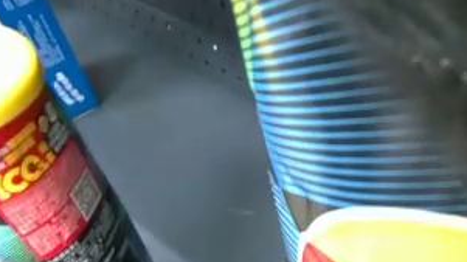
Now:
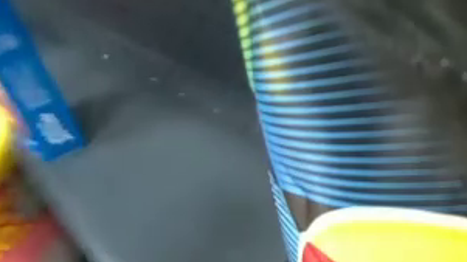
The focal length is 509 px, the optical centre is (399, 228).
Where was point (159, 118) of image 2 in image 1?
[171, 81]
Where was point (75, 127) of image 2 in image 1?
[87, 89]
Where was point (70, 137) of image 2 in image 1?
[83, 98]
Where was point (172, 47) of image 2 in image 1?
[185, 8]
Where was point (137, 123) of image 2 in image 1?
[149, 85]
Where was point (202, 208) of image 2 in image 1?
[216, 169]
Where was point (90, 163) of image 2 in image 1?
[104, 124]
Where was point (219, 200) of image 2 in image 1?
[233, 162]
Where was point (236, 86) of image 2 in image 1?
hidden
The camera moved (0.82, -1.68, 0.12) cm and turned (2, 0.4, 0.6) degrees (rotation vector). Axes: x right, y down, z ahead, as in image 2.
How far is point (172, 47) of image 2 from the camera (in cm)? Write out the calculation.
In image 1: (185, 8)
Lens distortion: small
Corrected for the turn = (185, 8) rotated by (-2, -0.4, -0.6) degrees = (182, 30)
Shift in y = 30 - 47 = -17 px
Pixels from centre = 30 - 228 = -198 px
Depth = (focal length · move down - pixels from centre · move ahead) / shift = (509 · (-1.68) - (-198) · 0.12) / (-17) = (-855.12 - (-23.76)) / (-17) = -831.36 / (-17) = 48.9 cm
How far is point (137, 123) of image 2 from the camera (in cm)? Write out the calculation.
In image 1: (149, 85)
Lens distortion: small
Corrected for the turn = (149, 85) rotated by (-2, -0.4, -0.6) degrees = (145, 106)
Shift in y = 106 - 123 = -17 px
Pixels from centre = 106 - 228 = -122 px
Depth = (focal length · move down - pixels from centre · move ahead) / shift = (509 · (-1.68) - (-122) · 0.12) / (-17) = (-855.12 - (-14.64)) / (-17) = -840.48 / (-17) = 49.4 cm
